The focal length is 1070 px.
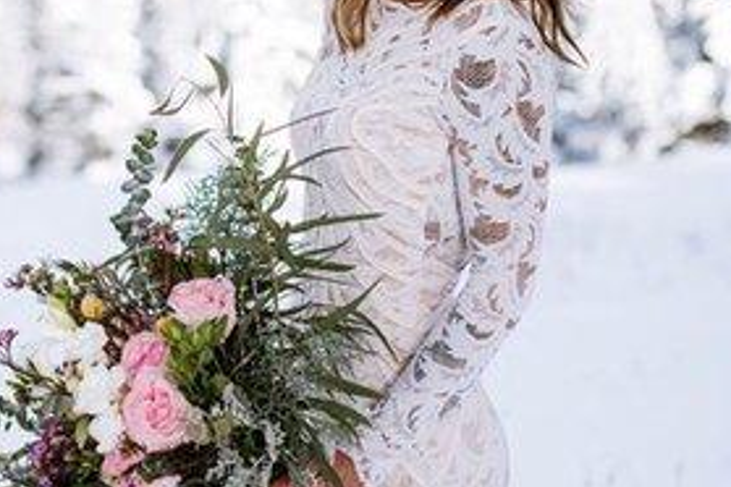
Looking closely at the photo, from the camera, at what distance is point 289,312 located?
7.05 feet

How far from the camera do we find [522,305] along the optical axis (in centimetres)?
222

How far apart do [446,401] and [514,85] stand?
67 cm

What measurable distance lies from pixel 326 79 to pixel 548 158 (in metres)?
0.55

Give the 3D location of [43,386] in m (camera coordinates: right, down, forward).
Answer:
(-0.64, 0.28, 2.12)

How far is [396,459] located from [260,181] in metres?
0.67

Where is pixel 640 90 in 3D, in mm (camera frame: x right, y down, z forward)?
(12700, -7092, 49774)

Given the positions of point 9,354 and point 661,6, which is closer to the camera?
point 9,354

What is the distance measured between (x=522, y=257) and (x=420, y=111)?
1.21 ft

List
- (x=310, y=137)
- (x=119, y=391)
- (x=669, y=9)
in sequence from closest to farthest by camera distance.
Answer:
(x=119, y=391), (x=310, y=137), (x=669, y=9)

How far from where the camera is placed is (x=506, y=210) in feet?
7.16

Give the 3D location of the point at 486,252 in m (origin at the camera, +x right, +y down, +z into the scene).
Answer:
(0.25, 0.02, 2.20)

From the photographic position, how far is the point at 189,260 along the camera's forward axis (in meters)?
2.13

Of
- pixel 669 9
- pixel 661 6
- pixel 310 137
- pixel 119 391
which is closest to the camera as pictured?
pixel 119 391

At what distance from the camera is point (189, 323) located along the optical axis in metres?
1.98

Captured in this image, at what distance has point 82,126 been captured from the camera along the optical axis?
4180cm

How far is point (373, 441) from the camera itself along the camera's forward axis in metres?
2.22

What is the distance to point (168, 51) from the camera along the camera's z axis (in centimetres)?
4310

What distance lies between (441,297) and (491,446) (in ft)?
1.27

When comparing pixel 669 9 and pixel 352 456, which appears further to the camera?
pixel 669 9

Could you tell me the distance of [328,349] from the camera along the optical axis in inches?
83.0

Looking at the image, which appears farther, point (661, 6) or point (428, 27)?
point (661, 6)

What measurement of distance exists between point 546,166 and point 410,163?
0.28 metres
